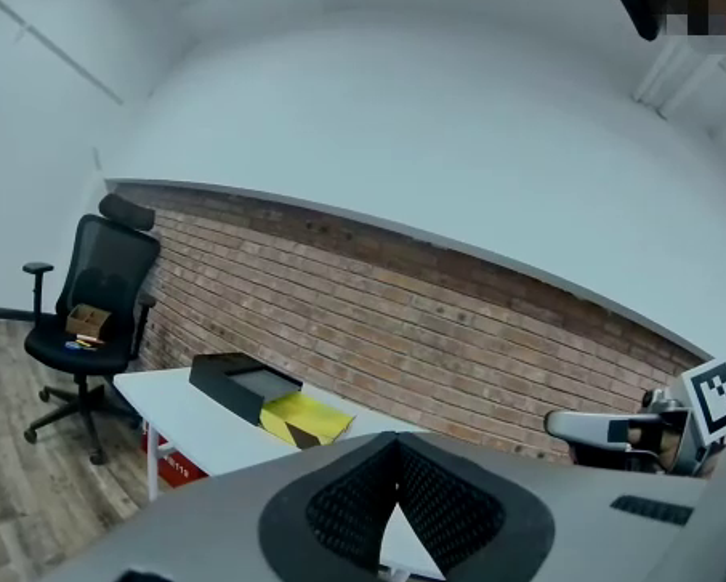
Distance, the box at (x=244, y=383) to the spot at (x=566, y=417) (centimeters)?
65.8
How far back from the lens is the box at (x=244, y=383) (centimeters)?
57.4
Checking: how far is the spot at (x=459, y=268) from my camera right now (centimeters)?
88.2
Which object lies further away from the lens, the spot at (x=455, y=334) or the spot at (x=566, y=417)?
spot at (x=455, y=334)
